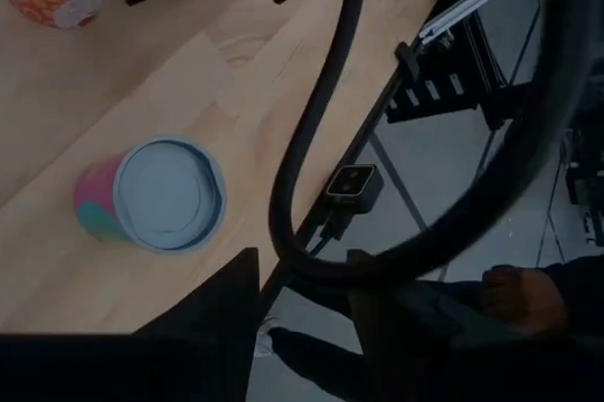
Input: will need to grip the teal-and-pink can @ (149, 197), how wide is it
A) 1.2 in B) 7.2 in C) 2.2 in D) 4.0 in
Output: C)
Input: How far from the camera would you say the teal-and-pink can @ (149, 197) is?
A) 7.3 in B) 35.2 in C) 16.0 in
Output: A)
